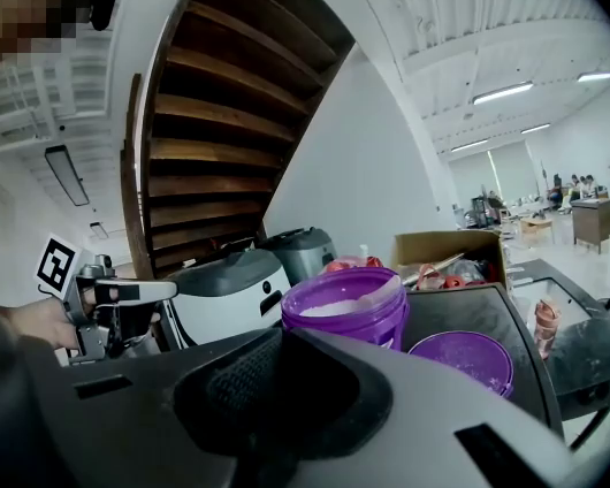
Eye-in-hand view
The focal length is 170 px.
<question>How far back from the lens is point [323, 132], in centimeters? A rough figure will do. Spell it out.</question>
<answer>one hundred thirty-eight centimetres</answer>
<question>quick q: point [296, 190] under 68 centimetres from the cam?</question>
<answer>no</answer>
<question>Farther one, point [200, 348] or point [378, 242]?</question>
<answer>point [378, 242]</answer>
<question>Is point [221, 212] or point [121, 251] the nearer one?</question>
<answer>point [221, 212]</answer>
<question>What distance separates point [260, 233] from the camera, in centimeters? A rough figure will do. Spell it out.</question>
<answer>two hundred twelve centimetres</answer>
<question>Say how far point [200, 348] is from point [378, 242]. Measure in centimeters. A rough figure will do. Spell it out.</question>
<answer>one hundred forty-nine centimetres</answer>
